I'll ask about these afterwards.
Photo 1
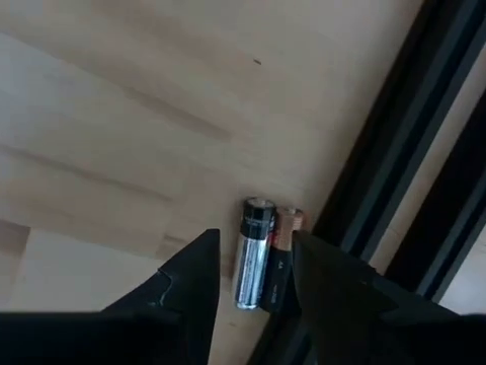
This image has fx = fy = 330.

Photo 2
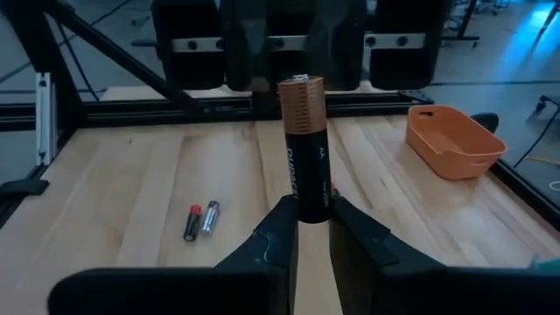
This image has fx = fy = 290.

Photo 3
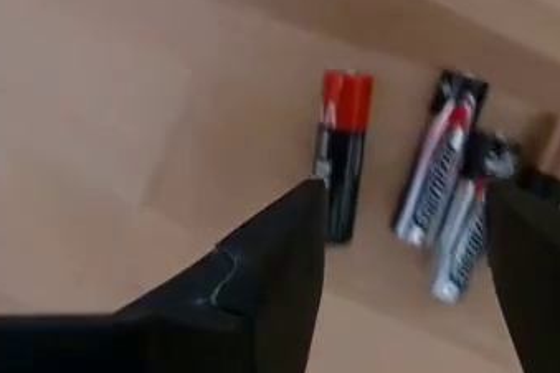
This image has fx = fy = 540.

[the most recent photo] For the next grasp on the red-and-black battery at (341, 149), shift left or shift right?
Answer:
left
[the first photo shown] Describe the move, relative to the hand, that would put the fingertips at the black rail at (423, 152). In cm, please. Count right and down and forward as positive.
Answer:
7.8, -1.9, 4.4
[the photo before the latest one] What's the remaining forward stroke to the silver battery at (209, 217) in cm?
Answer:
21.4
